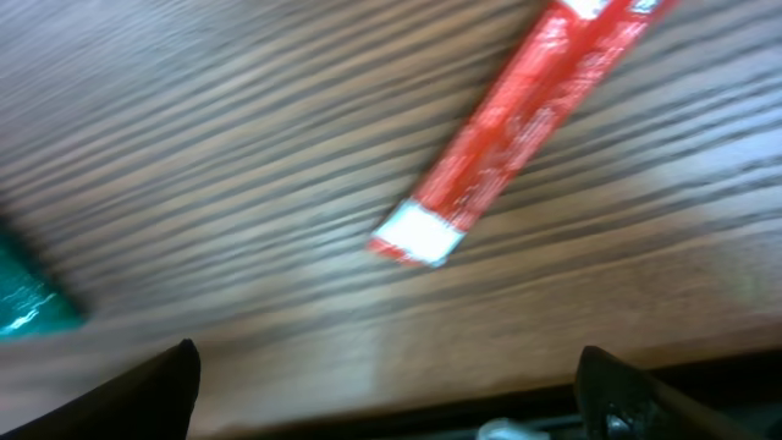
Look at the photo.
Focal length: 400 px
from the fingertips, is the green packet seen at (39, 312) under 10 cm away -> no
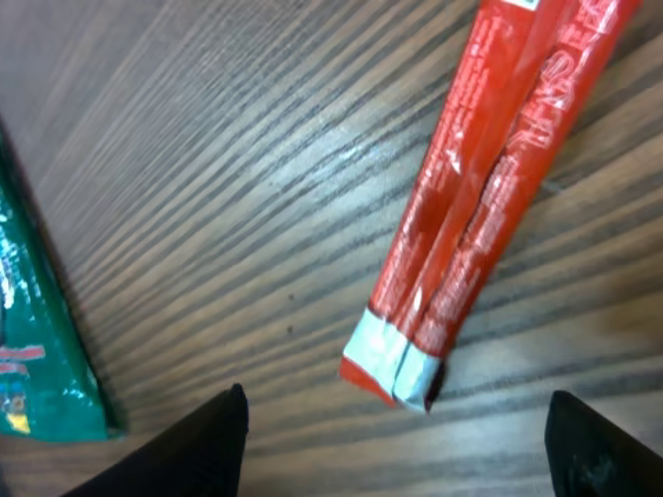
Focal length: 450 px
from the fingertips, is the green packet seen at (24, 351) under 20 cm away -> no
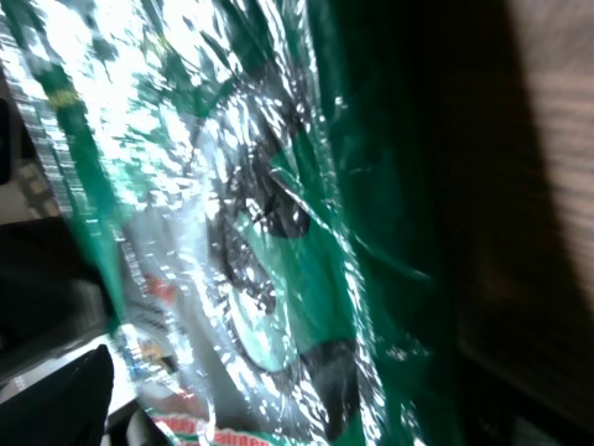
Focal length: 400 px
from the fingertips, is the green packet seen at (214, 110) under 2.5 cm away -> no
